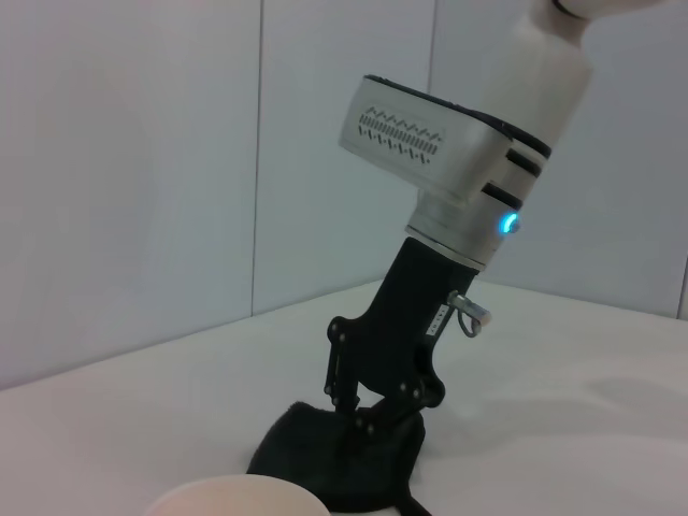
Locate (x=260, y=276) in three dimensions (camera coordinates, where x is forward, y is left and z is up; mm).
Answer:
(770, 90, -19)

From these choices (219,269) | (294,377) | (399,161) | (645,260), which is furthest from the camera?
(645,260)

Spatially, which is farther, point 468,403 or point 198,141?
point 198,141

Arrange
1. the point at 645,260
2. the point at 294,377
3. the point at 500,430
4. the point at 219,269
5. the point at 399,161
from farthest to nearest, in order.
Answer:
the point at 645,260 → the point at 219,269 → the point at 294,377 → the point at 500,430 → the point at 399,161

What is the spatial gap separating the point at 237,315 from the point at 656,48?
2.072ft

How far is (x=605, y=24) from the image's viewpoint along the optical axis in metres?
0.88

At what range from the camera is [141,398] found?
539mm

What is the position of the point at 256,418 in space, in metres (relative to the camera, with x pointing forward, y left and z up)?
(0.516, 0.063, -0.124)

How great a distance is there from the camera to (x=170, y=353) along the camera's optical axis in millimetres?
639

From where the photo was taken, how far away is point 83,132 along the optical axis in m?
0.55

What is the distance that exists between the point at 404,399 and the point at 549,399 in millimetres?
237

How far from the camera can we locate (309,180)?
31.88 inches

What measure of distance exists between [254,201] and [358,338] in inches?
13.76

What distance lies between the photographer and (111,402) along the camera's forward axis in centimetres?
52.9

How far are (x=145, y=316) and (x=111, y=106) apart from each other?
20.2 centimetres

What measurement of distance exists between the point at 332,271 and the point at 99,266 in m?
0.36

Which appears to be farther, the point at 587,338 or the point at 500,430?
the point at 587,338

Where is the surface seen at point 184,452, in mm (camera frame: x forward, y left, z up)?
(460, 107, -134)

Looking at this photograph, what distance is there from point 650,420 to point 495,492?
0.680 feet

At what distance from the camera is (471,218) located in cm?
38.4

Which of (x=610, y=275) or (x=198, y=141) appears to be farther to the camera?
(x=610, y=275)

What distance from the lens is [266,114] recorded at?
72.4 cm

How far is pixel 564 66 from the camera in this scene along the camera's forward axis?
37.9 centimetres
